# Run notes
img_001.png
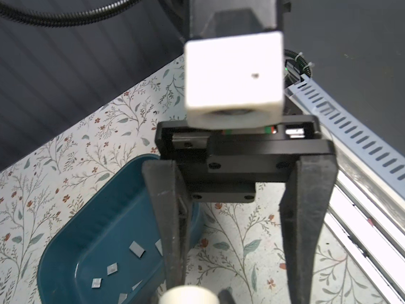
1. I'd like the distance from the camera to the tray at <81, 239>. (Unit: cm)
38.1
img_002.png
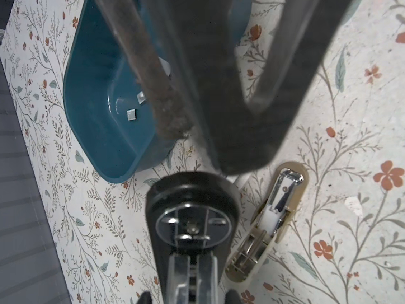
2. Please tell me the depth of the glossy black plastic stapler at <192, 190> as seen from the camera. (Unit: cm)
8.1
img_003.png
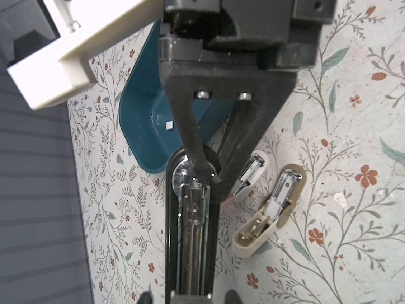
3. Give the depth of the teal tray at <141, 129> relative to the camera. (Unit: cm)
41.3
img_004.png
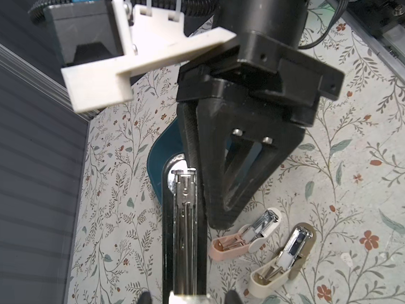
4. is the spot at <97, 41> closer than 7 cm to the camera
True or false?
False.
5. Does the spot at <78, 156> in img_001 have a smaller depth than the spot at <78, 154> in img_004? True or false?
True.
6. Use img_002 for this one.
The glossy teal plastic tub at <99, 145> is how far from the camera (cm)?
30.3
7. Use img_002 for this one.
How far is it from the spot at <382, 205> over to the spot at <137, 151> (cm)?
26.4
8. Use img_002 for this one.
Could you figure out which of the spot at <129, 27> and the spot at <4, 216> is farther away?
spot at <4, 216>
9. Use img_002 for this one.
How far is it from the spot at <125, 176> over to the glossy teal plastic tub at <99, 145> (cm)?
8.1
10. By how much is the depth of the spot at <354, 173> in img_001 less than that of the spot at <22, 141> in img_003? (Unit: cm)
27.2
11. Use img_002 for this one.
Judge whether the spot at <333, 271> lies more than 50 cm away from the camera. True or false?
False.
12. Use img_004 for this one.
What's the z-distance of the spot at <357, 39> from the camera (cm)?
39.1
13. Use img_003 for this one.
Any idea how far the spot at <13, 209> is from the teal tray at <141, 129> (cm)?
39.4
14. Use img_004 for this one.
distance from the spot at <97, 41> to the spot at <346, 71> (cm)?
37.5
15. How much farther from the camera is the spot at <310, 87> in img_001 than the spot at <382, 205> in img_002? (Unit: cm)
25.4
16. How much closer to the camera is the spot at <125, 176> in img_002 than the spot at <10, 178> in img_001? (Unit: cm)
33.7
